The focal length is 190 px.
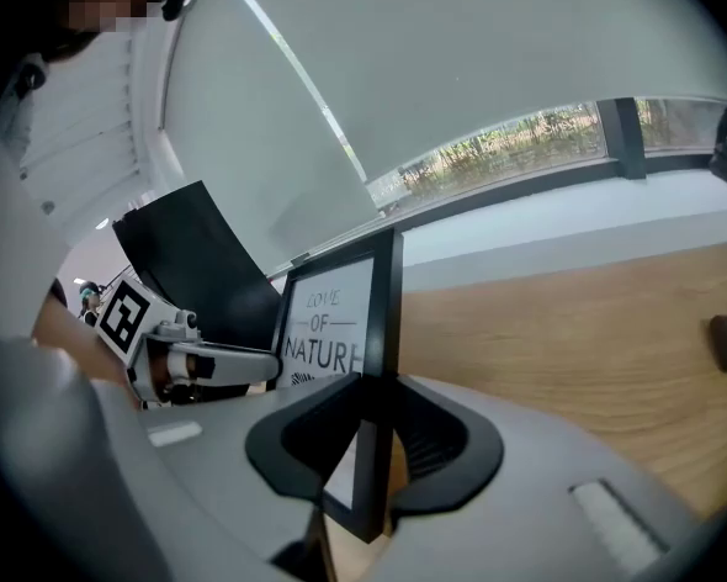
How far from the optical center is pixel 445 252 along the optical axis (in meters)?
0.446

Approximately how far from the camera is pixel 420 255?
1.651ft

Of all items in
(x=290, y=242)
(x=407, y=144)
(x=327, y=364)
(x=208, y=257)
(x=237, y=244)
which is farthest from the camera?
(x=290, y=242)

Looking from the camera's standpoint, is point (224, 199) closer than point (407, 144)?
No

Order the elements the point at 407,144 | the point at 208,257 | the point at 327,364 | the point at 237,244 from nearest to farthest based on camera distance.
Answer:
the point at 327,364
the point at 407,144
the point at 208,257
the point at 237,244

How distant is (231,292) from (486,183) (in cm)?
102.3

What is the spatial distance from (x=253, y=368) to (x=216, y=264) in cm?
67.4

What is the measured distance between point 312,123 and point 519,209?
74.9 cm

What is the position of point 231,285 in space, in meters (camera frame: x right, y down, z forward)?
(-0.524, -0.019, 0.657)

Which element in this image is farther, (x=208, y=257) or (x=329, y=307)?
(x=208, y=257)

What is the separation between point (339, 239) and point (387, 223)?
0.242m

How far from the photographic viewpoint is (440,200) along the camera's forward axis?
0.621 meters

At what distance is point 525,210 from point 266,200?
116.4 cm

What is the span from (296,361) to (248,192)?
3.994 feet

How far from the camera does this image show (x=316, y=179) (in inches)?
27.22

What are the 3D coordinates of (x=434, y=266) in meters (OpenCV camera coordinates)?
(0.181, -0.062, 0.454)

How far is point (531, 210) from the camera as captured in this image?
36.4 cm

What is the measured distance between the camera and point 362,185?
2.033ft

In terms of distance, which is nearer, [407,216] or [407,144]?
[407,144]

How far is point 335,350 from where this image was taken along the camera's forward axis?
0.434ft

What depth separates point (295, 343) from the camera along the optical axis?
0.162 metres

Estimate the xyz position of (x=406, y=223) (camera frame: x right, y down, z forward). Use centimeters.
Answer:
(17.7, -28.3, 73.9)

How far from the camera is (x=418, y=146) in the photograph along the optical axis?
0.437 meters
